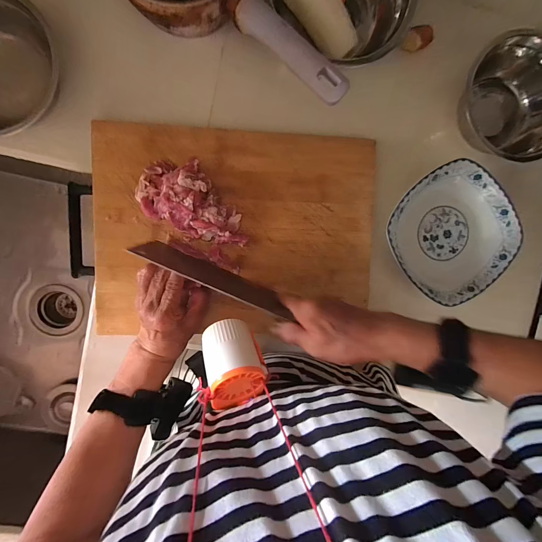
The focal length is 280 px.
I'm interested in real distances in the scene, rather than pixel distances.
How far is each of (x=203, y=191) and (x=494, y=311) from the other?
550 millimetres

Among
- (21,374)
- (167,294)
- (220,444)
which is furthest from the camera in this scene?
(21,374)

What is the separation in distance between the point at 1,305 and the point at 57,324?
108 mm

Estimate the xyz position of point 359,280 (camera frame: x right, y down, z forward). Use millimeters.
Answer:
(128, 13, 402)

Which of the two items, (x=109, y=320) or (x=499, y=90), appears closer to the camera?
(x=109, y=320)

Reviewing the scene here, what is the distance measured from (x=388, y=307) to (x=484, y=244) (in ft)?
0.581

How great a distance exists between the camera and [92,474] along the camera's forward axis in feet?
0.857

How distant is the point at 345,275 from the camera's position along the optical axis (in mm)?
399

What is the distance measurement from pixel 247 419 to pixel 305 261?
0.218 metres

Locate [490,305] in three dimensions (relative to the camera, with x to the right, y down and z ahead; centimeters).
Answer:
(40.8, 6.5, 51.8)

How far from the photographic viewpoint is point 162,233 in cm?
37.0

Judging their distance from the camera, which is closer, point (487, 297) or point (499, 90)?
point (499, 90)

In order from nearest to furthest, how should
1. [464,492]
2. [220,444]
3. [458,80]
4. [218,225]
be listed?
1. [464,492]
2. [220,444]
3. [218,225]
4. [458,80]

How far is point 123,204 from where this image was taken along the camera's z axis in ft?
1.192

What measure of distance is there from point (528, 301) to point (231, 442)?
0.535m

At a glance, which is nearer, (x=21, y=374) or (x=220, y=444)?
(x=220, y=444)

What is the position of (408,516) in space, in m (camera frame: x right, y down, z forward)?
(0.071, 0.126, 0.142)

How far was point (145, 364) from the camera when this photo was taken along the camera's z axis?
323 millimetres

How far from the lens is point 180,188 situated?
1.120 ft

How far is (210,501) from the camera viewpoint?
0.574 feet

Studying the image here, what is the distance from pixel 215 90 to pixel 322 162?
0.180 m

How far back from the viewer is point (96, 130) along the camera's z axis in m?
0.351

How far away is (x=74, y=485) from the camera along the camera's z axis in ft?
0.831
